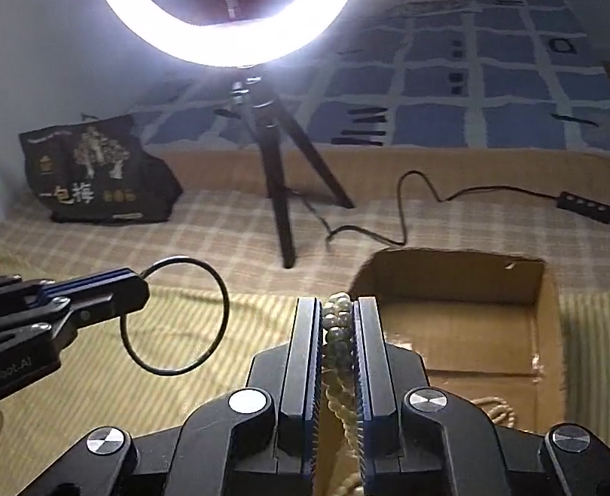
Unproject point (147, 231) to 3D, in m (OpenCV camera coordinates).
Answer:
(-0.212, -0.019, 0.598)

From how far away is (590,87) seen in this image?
671mm

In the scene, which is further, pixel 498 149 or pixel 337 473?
pixel 498 149

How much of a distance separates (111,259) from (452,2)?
3.142 ft

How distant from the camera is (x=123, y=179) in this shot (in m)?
0.574

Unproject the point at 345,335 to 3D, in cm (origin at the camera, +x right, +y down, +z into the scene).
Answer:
(1.0, 2.2, 11.7)

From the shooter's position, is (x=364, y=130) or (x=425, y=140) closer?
(x=425, y=140)

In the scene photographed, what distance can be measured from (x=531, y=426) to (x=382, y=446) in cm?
31.0

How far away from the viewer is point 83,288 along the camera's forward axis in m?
0.199

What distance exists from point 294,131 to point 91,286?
1.067 feet

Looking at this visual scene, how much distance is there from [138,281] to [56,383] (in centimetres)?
32.6

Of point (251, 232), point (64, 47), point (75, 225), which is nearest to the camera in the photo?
point (251, 232)

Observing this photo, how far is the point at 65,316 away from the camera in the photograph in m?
0.177

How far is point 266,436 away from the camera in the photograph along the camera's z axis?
7.9 centimetres

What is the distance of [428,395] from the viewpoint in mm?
84

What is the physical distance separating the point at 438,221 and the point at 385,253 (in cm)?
12.9

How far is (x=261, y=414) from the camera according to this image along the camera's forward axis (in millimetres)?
80

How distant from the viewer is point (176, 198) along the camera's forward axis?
63.1cm

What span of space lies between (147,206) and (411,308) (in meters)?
0.368

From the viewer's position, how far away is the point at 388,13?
103.9 centimetres

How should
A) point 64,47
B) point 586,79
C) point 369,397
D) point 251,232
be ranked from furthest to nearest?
point 64,47
point 586,79
point 251,232
point 369,397

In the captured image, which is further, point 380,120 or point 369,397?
point 380,120

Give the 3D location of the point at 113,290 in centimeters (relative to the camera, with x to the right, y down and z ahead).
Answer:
(-9.1, 2.2, 20.7)
